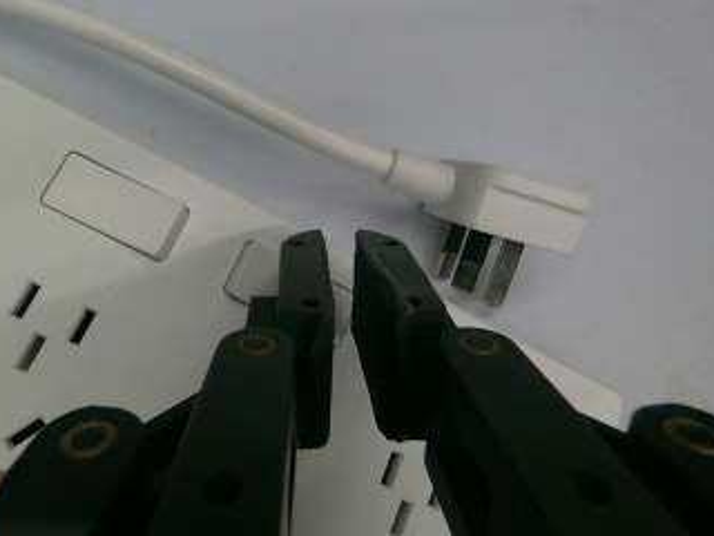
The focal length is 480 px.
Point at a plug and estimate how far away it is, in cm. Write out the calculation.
Location: (498, 204)
Edges: (459, 289), (497, 167)
Span in pixels = √((497 - 459)² + (289 - 167)²) = 128 px
Actual span ≈ 3.4 cm
Distance from the camera = focal length × actual span / span in pixels = 480 × 3.4 / 128 = 12.8 cm
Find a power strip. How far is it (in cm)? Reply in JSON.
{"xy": [54, 266], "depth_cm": 10.3}
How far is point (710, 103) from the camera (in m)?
0.182
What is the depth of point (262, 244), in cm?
11.3
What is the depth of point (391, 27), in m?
0.158
